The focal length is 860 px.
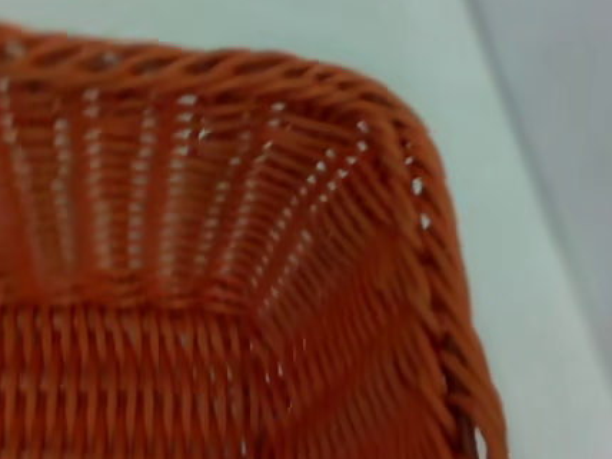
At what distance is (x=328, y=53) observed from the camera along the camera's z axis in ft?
1.394

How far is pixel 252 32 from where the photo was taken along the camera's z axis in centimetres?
41.8

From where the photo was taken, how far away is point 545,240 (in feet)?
1.263

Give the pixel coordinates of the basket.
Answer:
(152, 332)

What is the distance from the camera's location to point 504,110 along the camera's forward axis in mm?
433
